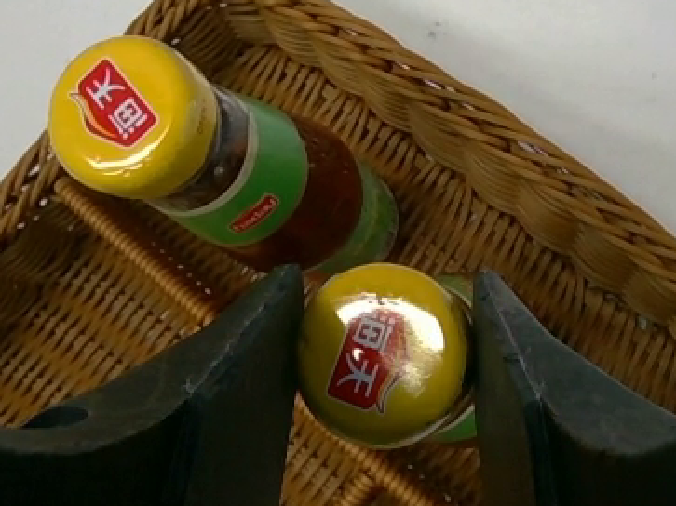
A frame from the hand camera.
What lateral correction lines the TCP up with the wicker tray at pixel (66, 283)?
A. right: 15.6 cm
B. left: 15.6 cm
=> B
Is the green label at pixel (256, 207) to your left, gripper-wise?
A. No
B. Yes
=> B
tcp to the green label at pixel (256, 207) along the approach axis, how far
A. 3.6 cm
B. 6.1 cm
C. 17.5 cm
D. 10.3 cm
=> A
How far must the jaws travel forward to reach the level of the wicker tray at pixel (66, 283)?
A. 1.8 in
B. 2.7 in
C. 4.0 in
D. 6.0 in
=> C
